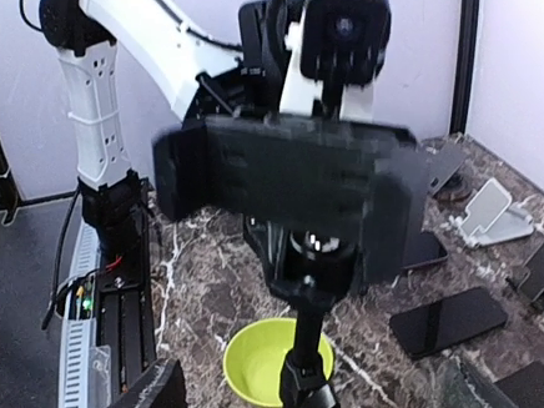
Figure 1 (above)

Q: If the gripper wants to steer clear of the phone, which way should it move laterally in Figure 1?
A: left
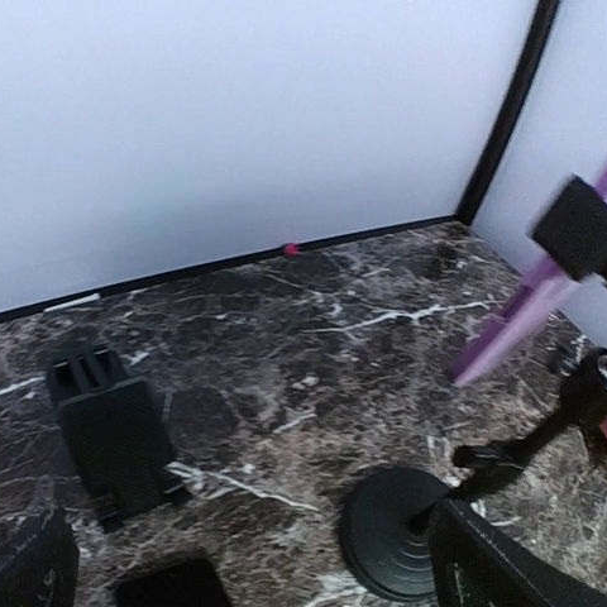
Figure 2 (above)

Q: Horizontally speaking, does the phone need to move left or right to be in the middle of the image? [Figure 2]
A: right
